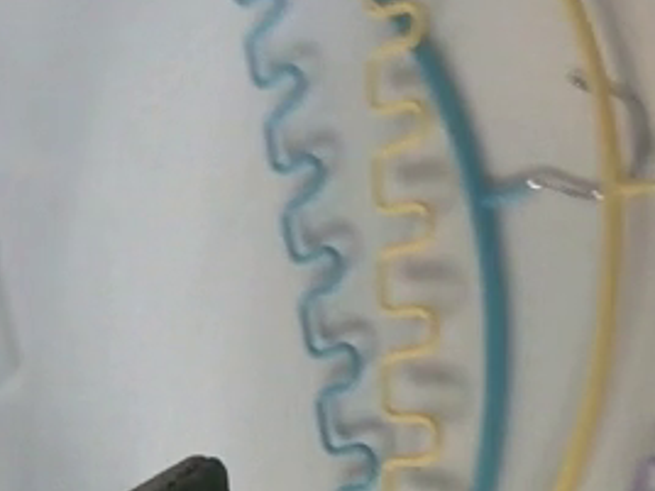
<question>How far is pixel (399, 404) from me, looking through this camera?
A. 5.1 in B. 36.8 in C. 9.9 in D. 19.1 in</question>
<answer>D. 19.1 in</answer>
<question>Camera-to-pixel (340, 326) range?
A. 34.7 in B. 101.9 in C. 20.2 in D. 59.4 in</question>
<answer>C. 20.2 in</answer>
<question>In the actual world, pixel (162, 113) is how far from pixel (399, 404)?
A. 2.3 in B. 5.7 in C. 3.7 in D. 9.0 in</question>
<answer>D. 9.0 in</answer>
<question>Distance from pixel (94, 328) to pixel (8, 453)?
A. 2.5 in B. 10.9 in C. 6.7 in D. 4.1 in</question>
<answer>D. 4.1 in</answer>
